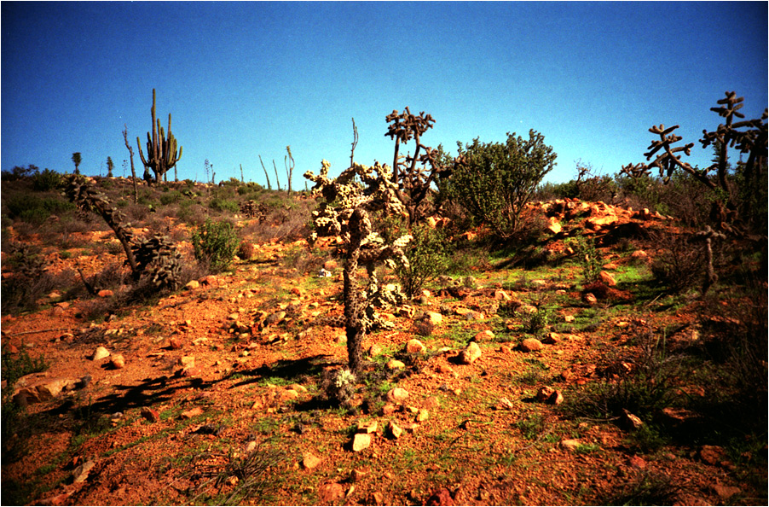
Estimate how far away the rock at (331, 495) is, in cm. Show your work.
Edges: (318, 493), (344, 493)
Real size ≈ 18.2 cm
Size in pixels = 344 - 318 = 26 px
Focal length ≈ 320 px
Distance from the camera = focal length · real size / size in pixels = 320 · 18.2 / 26 = 224.0 cm
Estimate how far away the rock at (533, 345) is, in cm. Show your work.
Edges: (519, 345), (542, 343)
Real size ≈ 30.6 cm
Size in pixels = √((542 - 519)² + (345 - 343)²) = 23 px
Distance from the camera = focal length · real size / size in pixels = 320 · 30.6 / 23 = 425.7 cm
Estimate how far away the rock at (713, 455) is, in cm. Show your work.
Edges: (698, 454), (725, 454)
Real size ≈ 18.2 cm
Size in pixels = 725 - 698 = 27 px
Distance from the camera = focal length · real size / size in pixels = 320 · 18.2 / 27 = 215.7 cm
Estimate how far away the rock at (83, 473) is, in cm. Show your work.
Edges: (73, 480), (94, 463)
Real size ≈ 21.4 cm
Size in pixels = √((94 - 73)² + (480 - 463)²) = 27 px
Distance from the camera = focal length · real size / size in pixels = 320 · 21.4 / 27 = 253.6 cm
